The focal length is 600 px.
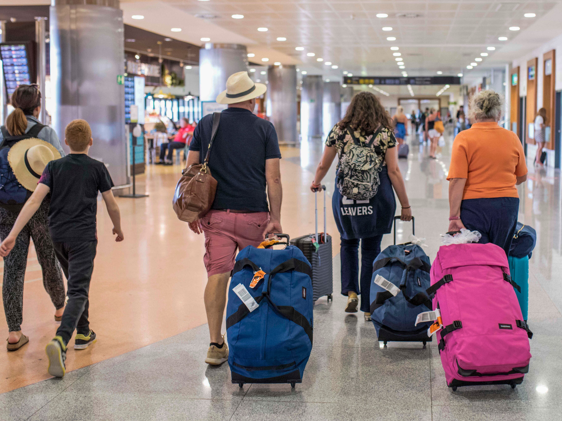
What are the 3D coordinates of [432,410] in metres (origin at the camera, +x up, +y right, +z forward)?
(-0.86, 0.65, 2.59)

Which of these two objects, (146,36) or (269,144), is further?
(146,36)

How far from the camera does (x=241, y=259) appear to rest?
9.10 ft

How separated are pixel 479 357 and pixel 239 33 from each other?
1518 centimetres

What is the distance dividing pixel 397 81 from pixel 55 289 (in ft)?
106

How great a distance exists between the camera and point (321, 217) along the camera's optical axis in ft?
25.6

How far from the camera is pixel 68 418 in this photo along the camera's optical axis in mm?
2544

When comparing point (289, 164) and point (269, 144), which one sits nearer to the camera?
point (269, 144)

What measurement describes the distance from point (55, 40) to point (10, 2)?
316 centimetres

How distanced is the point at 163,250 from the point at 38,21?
840 cm

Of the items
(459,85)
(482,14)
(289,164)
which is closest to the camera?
(482,14)

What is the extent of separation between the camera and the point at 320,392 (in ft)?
9.10

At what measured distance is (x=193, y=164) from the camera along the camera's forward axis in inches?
120

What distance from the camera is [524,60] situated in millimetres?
21098

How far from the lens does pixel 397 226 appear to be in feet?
23.8

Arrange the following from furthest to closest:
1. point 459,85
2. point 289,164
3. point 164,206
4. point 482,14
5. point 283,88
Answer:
point 459,85, point 283,88, point 289,164, point 482,14, point 164,206

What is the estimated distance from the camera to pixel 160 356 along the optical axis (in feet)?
10.7

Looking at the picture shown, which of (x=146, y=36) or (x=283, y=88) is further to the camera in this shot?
(x=283, y=88)

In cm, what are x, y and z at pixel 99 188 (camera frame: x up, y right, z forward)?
(12, -98, 323)

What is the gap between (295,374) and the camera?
269 cm

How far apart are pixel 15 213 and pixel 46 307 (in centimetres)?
90

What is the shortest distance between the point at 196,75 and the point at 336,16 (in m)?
21.5

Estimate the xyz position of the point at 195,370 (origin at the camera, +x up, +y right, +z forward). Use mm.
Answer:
(-816, -438, 3048)
